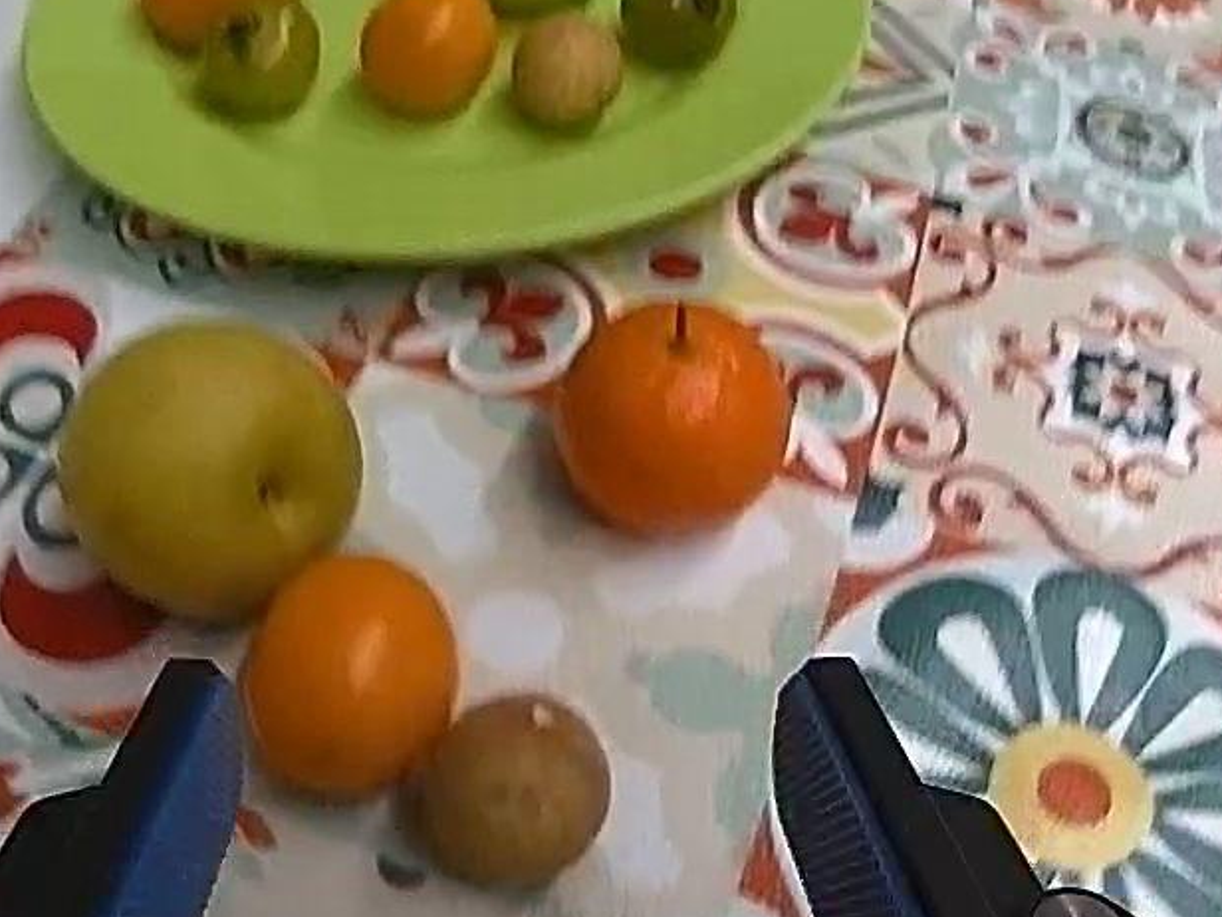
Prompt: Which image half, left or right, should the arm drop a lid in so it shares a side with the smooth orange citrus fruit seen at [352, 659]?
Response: Left.

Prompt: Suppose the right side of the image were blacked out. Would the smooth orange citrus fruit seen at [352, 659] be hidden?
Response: No.

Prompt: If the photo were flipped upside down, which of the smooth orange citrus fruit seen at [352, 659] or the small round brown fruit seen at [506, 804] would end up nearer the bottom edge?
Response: The smooth orange citrus fruit.

